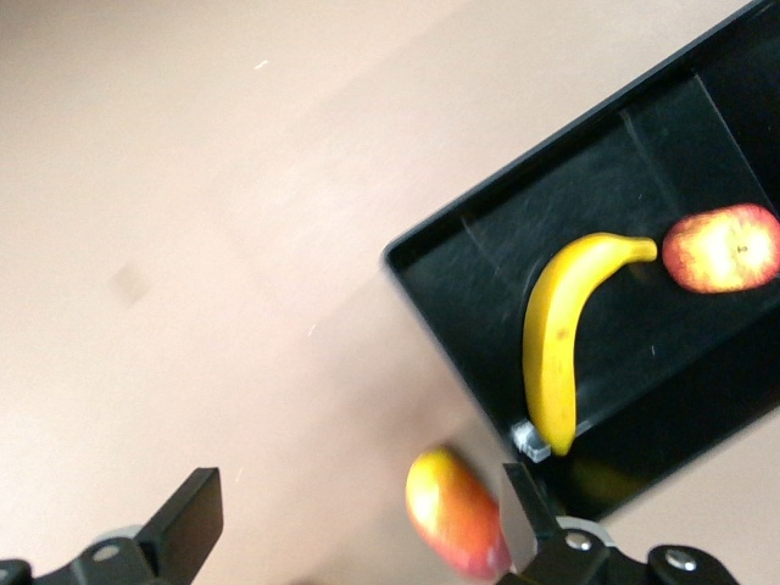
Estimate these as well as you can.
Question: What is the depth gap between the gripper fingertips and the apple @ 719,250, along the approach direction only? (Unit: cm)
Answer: Still 20.3 centimeters.

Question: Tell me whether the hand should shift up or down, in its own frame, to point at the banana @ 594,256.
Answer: Move the gripper up.

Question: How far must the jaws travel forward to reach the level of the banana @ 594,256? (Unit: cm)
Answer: Something like 22.6 centimeters.

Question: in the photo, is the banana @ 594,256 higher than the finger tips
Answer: Yep.

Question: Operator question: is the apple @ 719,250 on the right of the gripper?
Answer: yep

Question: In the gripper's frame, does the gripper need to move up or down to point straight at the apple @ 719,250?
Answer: It's up in the gripper's frame.

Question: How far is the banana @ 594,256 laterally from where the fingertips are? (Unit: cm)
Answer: Looks like 17.3 centimeters right.

